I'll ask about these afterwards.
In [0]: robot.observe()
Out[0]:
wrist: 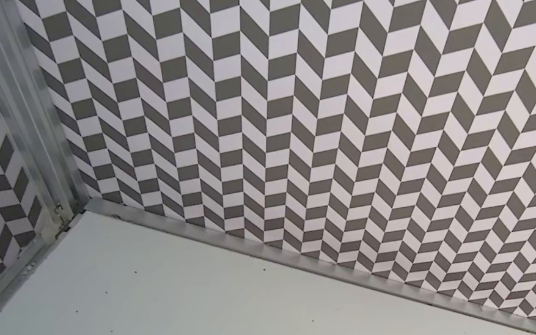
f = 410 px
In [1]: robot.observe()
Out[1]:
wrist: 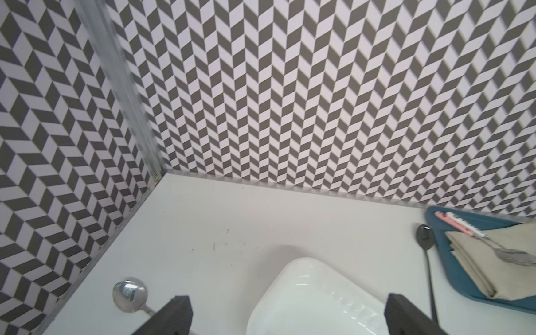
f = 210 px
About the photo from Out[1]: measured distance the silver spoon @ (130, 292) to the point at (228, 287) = 6.2 in
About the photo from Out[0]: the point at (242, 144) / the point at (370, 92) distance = 6.2 in
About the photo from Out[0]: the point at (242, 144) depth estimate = 19.5 in
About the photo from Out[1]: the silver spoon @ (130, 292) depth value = 13.1 in
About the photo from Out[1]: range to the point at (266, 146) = 20.0 in
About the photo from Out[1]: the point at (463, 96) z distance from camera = 15.4 in
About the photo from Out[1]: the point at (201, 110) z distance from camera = 18.8 in
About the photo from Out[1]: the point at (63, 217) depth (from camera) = 14.5 in
